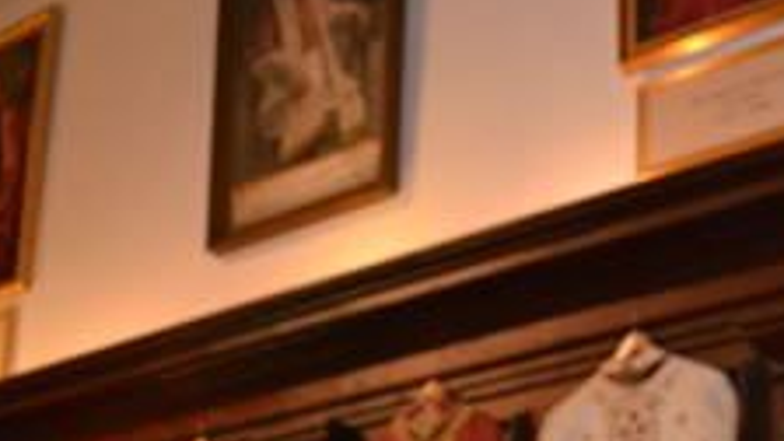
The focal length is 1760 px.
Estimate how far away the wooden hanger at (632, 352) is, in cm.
508.2
